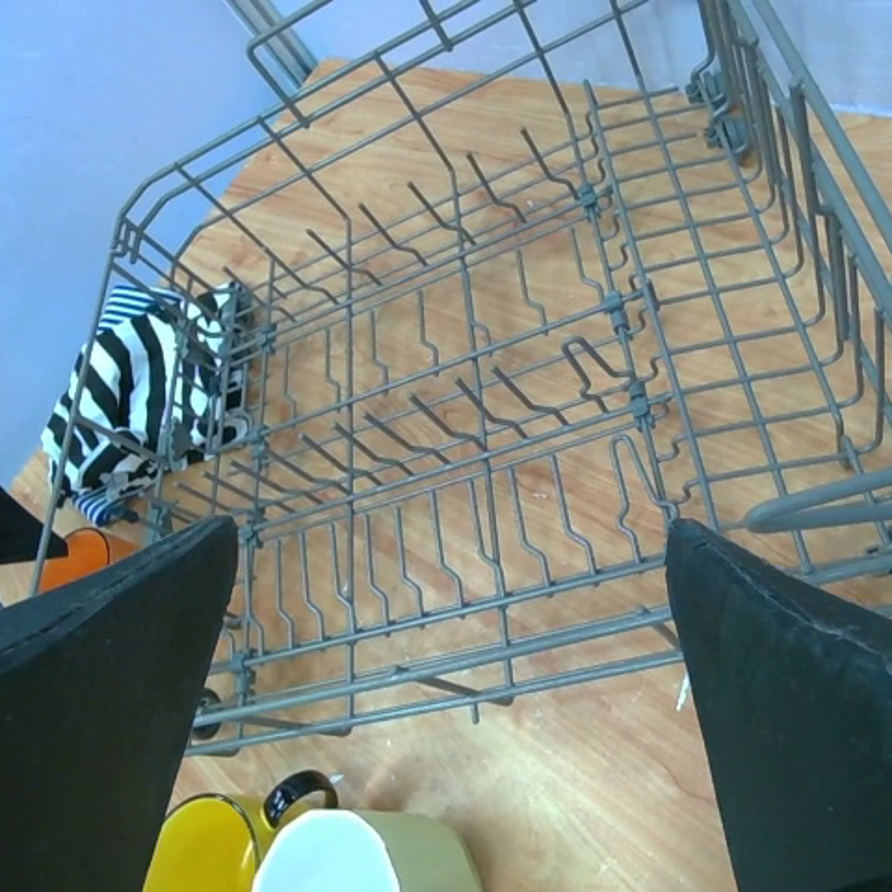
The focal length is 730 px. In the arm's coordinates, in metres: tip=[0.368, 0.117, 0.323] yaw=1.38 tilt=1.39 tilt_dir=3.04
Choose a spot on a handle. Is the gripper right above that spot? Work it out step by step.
Handle: pixel (309, 781)
Spot straight below the gripper: (696, 721)
Gap right in the picture ≈ -0.211 m
Gap up in the picture ≈ -0.029 m
Picture right, in the arm's axes = (cos(yaw), sin(yaw)) = (cos(1.38), sin(1.38)) = (0.190, 0.982)
Picture up, in the arm's axes = (-sin(yaw), cos(yaw)) = (-0.982, 0.190)
Move = gap right * picture right + gap up * picture up = -0.211 * (0.190, 0.982) + (-0.029) * (-0.982, 0.190) = (-0.012, -0.213) m
New position = tip + move = (0.368, 0.117) + (-0.012, -0.213) = (0.356, -0.096) m
Length of the move = sqrt((-0.012)^2 + (-0.213)^2) = 0.213 m
Lined up (within 0.02 m)? 0.213 >= 0.02, so no
